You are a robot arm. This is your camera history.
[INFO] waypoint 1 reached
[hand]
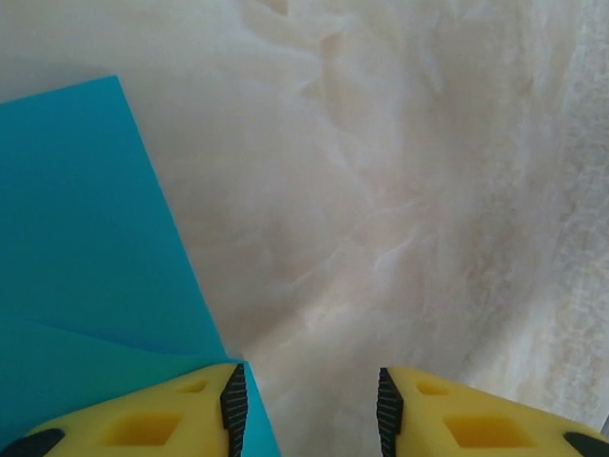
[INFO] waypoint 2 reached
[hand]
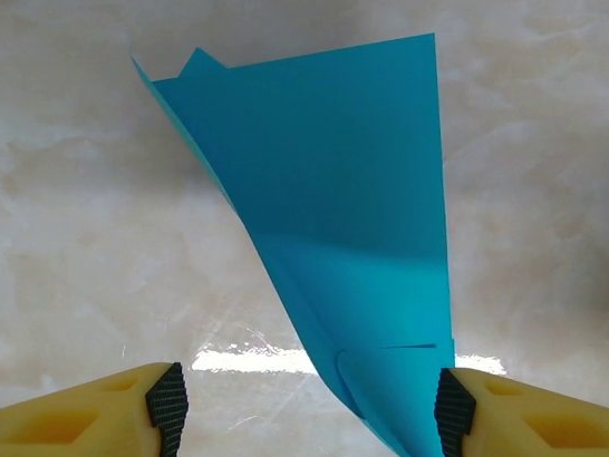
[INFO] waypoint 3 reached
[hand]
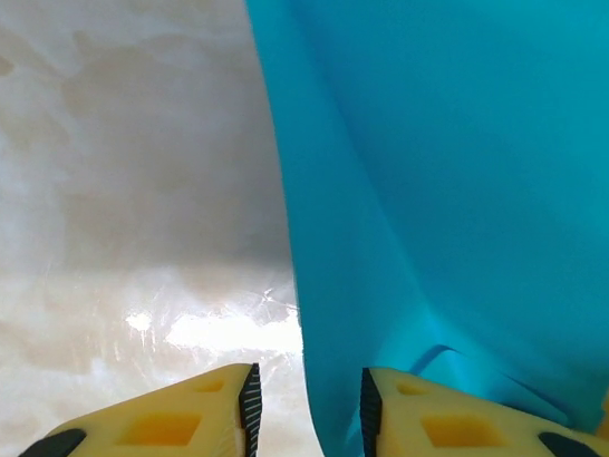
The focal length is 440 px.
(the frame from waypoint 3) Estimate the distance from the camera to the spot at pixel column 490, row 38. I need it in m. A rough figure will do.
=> 0.11
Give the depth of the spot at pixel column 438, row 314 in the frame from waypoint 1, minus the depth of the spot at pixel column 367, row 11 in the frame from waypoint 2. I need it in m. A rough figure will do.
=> 0.02
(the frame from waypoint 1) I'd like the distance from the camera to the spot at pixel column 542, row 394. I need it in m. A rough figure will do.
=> 0.29
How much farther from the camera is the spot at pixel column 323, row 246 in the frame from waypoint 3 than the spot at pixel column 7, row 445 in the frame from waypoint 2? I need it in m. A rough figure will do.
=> 0.07
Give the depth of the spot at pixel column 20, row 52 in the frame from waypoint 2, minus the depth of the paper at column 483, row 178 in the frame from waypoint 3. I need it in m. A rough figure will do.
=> 0.02
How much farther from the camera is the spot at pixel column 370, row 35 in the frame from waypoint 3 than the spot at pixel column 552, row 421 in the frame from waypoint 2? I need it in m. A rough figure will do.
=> 0.04
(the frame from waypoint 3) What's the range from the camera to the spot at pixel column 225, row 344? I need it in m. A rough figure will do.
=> 0.13
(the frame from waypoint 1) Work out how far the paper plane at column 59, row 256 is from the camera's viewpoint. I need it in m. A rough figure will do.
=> 0.07
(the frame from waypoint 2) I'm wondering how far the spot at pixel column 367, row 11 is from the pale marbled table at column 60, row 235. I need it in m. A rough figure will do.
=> 0.13
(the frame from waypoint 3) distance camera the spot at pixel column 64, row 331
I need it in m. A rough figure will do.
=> 0.12
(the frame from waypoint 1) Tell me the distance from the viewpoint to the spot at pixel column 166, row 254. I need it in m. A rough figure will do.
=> 0.08
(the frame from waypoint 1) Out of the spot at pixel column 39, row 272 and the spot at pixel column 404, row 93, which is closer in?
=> spot at pixel column 39, row 272
